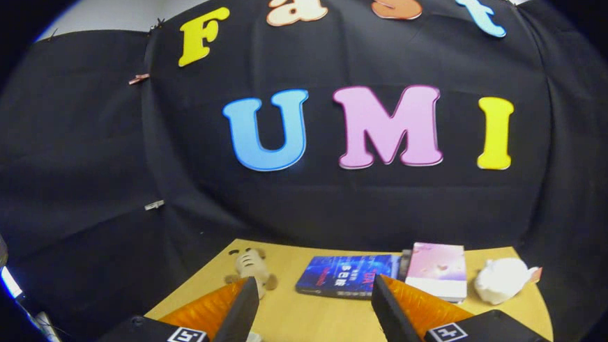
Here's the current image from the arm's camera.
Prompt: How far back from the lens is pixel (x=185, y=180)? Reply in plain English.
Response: Pixel (x=185, y=180) has a depth from the camera of 101.4 cm.

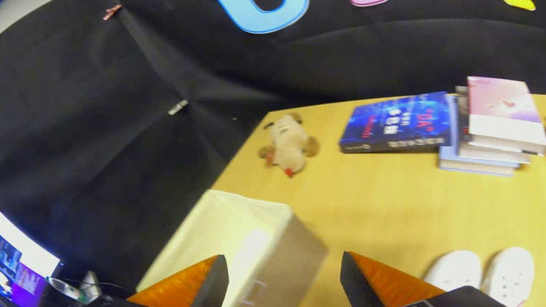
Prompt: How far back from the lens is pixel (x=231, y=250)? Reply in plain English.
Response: Pixel (x=231, y=250) has a depth from the camera of 45.5 cm.

